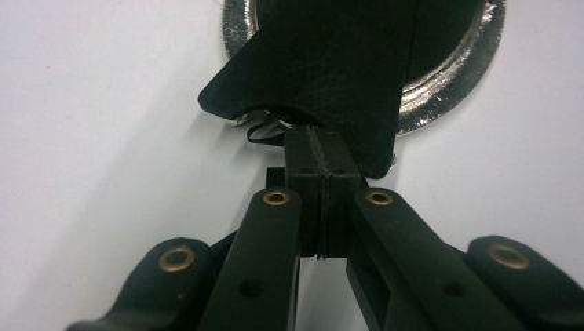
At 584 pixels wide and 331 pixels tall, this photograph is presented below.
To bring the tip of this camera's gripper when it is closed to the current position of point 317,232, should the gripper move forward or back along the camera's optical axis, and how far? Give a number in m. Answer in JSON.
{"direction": "back", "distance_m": 0.024}

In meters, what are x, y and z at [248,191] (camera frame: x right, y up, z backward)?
(-0.016, -0.009, -0.108)

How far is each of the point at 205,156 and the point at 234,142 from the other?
0.47 inches

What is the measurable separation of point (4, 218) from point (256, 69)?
10.1 centimetres

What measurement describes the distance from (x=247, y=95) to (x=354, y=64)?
0.043 m

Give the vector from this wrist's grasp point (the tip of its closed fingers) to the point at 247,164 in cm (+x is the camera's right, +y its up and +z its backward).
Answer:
(-2.1, -0.4, -0.5)

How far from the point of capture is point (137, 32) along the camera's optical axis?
13.6 centimetres

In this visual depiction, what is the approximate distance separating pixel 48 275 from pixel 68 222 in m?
0.017

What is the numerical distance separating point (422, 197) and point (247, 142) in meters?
0.067

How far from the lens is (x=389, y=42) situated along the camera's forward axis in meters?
0.119

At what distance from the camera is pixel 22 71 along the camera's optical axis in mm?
126

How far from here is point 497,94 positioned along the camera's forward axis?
5.05 inches

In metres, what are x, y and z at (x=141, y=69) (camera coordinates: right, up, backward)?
(-0.065, 0.041, -0.128)

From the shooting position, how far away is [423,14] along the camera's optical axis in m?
0.127

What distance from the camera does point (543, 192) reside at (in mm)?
111

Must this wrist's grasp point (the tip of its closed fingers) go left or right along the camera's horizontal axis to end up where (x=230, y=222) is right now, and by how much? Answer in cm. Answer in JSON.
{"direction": "left", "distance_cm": 2.6}

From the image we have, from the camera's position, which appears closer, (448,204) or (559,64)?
(448,204)

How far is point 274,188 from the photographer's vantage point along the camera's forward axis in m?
0.079

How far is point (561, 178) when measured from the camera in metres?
0.113

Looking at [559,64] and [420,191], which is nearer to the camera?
[420,191]

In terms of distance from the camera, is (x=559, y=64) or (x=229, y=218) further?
(x=559, y=64)

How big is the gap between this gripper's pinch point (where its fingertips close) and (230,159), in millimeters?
28

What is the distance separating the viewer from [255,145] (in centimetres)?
11.0

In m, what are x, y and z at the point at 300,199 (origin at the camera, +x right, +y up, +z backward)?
(0.002, -0.008, -0.076)
